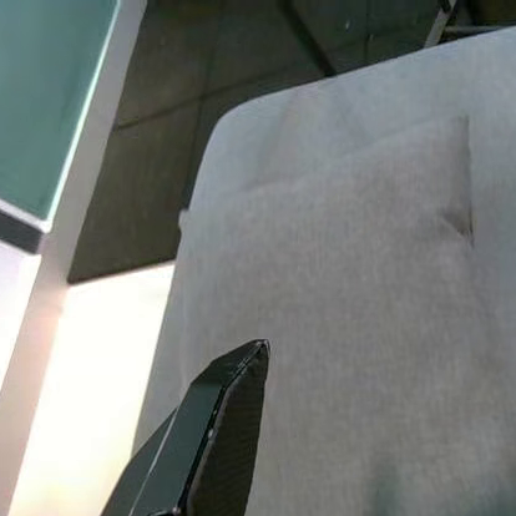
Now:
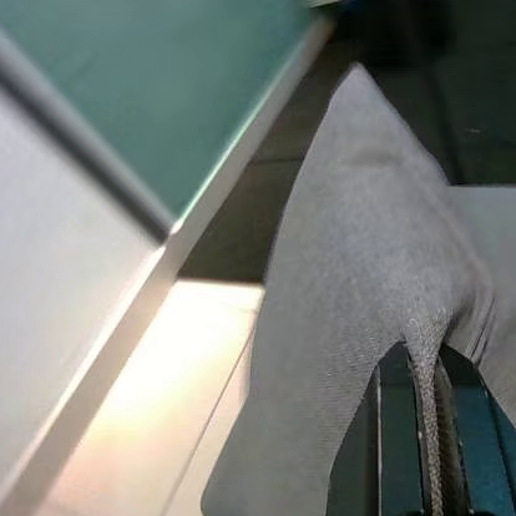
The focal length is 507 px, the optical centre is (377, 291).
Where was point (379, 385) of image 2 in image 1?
on the gripper
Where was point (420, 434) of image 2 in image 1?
on the gripper
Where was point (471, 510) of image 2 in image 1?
on the gripper
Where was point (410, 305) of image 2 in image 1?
moved
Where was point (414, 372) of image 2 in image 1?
on the gripper
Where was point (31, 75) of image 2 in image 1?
out of view
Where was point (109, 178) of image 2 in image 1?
out of view
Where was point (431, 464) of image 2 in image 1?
on the gripper
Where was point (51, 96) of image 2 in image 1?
out of view
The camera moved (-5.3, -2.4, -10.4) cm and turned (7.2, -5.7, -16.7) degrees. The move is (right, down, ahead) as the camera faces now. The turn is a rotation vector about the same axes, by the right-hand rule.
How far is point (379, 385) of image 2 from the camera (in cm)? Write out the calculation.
Match in image 1: it moves with the camera, so can't triangulate
Depth ≈ 8.9 cm
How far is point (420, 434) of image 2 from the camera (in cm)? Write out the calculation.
Match in image 1: it moves with the camera, so can't triangulate
Depth ≈ 7.9 cm
